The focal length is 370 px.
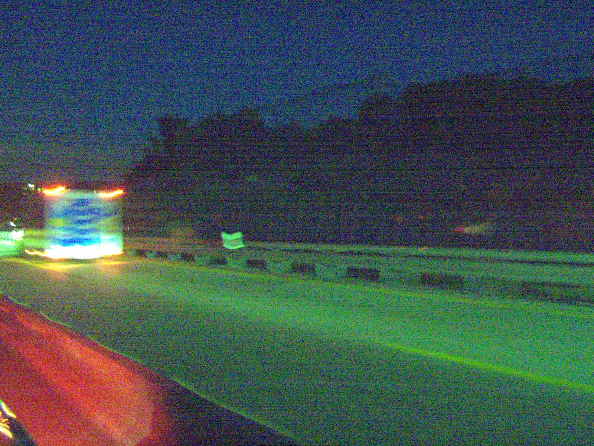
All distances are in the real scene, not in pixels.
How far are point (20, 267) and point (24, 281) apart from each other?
4584 mm

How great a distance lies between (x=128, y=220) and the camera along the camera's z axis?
46.4 ft

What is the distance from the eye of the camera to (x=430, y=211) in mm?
53353

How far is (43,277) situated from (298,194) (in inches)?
2345

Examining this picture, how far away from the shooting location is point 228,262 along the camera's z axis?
14.5m

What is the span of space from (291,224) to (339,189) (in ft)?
38.4

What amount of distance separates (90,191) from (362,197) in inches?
1997

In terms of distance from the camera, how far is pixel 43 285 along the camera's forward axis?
31.1ft

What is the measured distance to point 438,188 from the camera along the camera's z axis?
66.0 m

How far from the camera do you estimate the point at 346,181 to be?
74.1 metres

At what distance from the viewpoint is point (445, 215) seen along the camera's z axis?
52068 mm

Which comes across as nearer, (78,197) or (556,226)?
(78,197)

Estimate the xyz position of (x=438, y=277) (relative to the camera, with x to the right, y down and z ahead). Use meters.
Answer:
(3.53, 1.33, 9.34)

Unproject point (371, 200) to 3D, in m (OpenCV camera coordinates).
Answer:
(11.83, -3.44, 59.04)

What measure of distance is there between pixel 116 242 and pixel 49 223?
301 cm

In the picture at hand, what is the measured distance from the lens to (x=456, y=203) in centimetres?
5384

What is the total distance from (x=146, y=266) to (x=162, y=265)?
605mm

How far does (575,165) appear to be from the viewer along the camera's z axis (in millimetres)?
62885

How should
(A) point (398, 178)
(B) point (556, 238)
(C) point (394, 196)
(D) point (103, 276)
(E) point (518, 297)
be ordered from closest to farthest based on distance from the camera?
(E) point (518, 297) < (D) point (103, 276) < (B) point (556, 238) < (C) point (394, 196) < (A) point (398, 178)

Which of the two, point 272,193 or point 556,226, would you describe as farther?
point 272,193

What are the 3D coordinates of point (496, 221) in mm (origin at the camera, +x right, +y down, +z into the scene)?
(25725, -220, 48478)

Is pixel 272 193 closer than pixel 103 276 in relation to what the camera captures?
No

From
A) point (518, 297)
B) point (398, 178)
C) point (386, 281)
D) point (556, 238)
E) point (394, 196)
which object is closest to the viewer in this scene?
point (518, 297)
